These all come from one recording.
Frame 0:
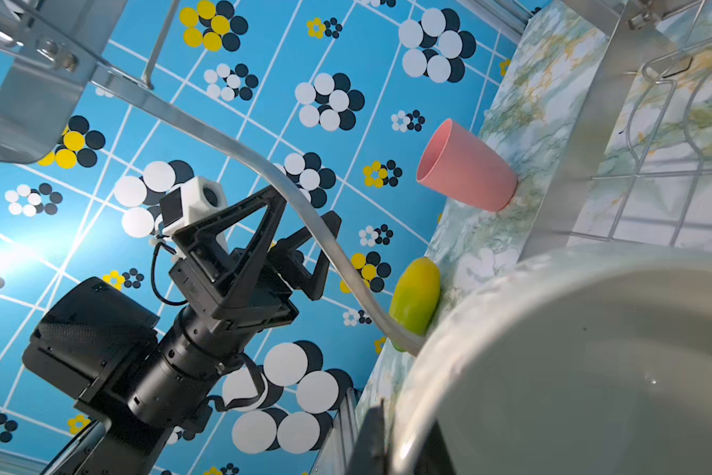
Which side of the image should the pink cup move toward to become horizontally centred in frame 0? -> Left
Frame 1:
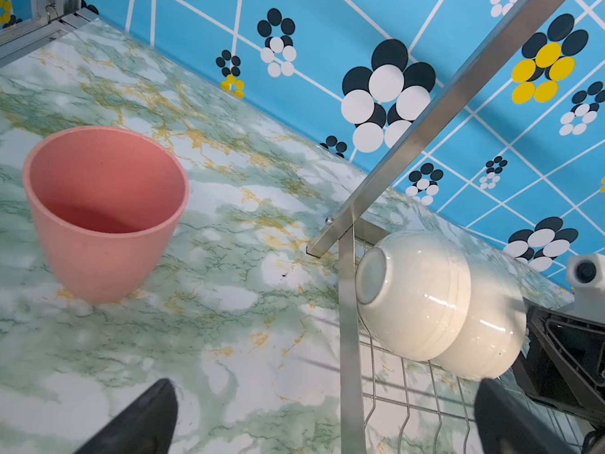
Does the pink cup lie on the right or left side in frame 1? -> Left
